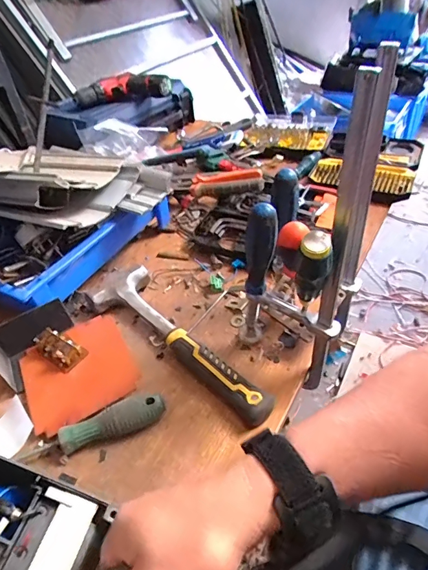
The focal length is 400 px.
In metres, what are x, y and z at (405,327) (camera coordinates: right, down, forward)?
(0.639, 0.141, 1.343)

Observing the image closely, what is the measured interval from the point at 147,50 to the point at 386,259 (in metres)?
1.475

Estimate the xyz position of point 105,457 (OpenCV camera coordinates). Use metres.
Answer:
(-0.112, 0.178, 0.416)

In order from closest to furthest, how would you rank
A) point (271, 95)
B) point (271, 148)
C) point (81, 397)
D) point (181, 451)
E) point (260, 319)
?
point (181, 451) → point (81, 397) → point (260, 319) → point (271, 148) → point (271, 95)

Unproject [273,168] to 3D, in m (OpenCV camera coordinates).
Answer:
(0.124, -0.241, 0.837)

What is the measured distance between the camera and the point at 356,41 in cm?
202.1

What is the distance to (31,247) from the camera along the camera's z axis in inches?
22.54

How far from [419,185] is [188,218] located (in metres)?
1.571

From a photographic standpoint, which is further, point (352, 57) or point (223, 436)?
point (352, 57)

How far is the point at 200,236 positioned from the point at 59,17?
1.461 m

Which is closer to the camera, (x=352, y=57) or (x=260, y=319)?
(x=260, y=319)

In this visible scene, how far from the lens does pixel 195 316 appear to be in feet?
1.805

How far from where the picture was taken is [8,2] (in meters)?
1.414

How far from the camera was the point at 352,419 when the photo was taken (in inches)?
9.58

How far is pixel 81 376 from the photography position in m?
0.486

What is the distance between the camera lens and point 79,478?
402 mm

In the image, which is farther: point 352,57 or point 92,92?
point 352,57

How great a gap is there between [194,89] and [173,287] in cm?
196.1

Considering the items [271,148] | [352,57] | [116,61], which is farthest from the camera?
[352,57]

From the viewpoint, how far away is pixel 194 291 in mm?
588

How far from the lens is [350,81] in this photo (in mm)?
2330

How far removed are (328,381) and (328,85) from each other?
2012mm

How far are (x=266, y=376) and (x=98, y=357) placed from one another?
0.686 feet
